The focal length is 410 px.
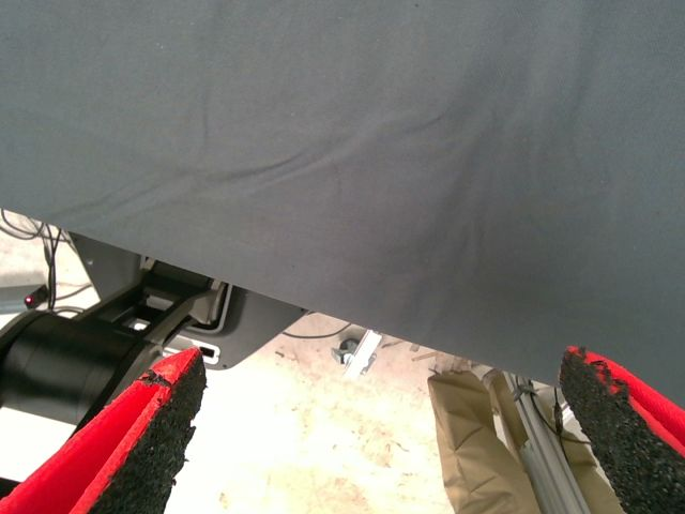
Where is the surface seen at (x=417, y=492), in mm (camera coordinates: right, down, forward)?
(288, 1005, 1701)

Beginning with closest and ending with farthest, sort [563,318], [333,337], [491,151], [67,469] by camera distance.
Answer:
[67,469], [491,151], [563,318], [333,337]

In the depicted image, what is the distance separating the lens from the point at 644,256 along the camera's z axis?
0.829ft

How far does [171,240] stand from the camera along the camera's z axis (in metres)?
0.268

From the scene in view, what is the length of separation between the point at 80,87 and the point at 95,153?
0.037 metres

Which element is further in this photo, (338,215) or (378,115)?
(338,215)

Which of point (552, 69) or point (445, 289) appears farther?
point (445, 289)

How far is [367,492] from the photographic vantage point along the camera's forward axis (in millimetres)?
1720

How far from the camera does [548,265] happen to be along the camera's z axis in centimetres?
25.9

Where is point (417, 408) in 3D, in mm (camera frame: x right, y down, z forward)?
(253, 575, 1499)

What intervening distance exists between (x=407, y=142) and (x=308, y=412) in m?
1.485

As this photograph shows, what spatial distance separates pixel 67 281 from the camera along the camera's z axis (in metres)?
1.348

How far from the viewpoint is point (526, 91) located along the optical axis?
21.6cm

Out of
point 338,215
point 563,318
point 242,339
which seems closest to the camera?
point 338,215

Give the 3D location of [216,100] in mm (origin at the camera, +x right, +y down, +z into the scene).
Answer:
(-73, -84, 227)

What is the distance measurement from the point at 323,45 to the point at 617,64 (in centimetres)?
15.0

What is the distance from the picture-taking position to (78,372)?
0.500 metres

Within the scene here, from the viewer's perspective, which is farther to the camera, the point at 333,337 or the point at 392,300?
the point at 333,337

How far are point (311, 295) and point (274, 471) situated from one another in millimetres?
1700

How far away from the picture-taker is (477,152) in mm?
232

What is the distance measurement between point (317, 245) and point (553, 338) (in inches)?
6.92

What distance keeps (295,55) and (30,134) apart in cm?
16.6

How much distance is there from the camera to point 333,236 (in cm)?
26.0
